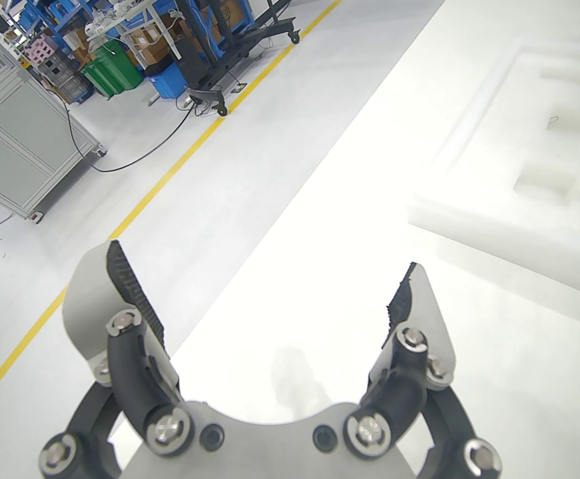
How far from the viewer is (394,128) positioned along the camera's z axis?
0.37 metres

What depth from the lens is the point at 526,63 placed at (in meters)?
0.32

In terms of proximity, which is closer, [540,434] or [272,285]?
[540,434]

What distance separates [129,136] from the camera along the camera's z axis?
245.5 cm

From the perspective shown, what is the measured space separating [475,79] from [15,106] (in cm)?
288.5

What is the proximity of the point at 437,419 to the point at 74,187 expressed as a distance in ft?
10.01

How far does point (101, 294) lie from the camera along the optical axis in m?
0.08

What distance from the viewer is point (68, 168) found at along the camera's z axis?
7.447 ft

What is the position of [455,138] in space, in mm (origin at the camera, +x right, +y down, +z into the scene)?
(174, -106, 287)

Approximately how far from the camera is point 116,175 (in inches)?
81.96

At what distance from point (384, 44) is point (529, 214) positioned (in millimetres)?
2039

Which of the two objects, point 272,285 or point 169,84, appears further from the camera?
point 169,84

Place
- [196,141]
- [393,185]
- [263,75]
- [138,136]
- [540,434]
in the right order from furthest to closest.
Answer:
[138,136]
[263,75]
[196,141]
[393,185]
[540,434]

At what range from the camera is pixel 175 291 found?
1170 millimetres

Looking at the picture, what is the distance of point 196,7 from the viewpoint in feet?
7.24

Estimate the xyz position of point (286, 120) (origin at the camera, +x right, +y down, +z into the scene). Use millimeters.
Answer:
(-21, -731, 1648)

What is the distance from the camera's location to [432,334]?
91 millimetres

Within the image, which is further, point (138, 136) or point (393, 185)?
point (138, 136)

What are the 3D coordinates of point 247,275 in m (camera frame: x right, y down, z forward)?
(-0.049, 0.042, 0.303)

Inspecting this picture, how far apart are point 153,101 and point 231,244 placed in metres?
2.49

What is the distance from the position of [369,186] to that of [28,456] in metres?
1.72

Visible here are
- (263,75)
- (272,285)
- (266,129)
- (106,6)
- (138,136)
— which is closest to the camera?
(272,285)

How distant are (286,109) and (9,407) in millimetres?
2303
